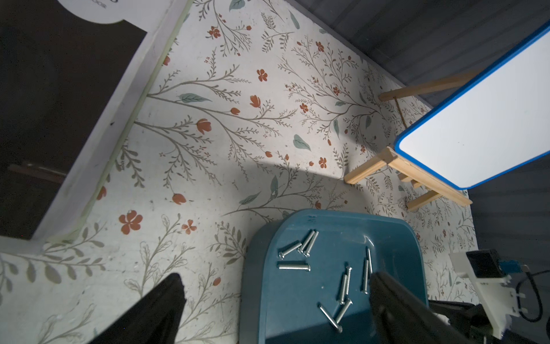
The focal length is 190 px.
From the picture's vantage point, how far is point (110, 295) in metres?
0.142

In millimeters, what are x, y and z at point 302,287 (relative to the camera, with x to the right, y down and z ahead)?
(32, 124, 223)

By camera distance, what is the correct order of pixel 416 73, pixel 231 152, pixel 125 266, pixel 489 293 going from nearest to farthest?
pixel 125 266, pixel 231 152, pixel 489 293, pixel 416 73

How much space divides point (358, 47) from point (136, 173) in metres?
0.478

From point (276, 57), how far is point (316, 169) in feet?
0.513

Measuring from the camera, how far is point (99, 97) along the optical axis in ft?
0.412

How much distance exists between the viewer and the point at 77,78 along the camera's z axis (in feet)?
0.401

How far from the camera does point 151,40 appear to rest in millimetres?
147

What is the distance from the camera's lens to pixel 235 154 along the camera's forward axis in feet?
0.698

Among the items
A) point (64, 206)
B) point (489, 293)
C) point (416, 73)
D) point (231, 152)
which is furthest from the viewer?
point (416, 73)

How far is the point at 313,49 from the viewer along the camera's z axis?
12.39 inches

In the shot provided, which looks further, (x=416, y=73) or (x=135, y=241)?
(x=416, y=73)

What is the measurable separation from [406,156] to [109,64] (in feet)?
1.012

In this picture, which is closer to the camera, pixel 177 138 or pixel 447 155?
pixel 177 138

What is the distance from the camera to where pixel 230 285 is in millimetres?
187

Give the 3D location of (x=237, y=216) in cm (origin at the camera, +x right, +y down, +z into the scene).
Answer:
(-3.9, 4.3, 20.2)

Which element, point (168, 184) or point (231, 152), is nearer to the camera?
point (168, 184)

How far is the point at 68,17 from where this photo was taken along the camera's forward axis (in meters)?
0.126

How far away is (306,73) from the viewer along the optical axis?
11.71 inches

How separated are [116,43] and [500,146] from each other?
40.9 centimetres

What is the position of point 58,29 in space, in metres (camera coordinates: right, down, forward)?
(-0.137, -0.085, 0.122)

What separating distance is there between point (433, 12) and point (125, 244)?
0.553 meters

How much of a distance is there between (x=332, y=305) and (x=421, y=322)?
0.682 feet
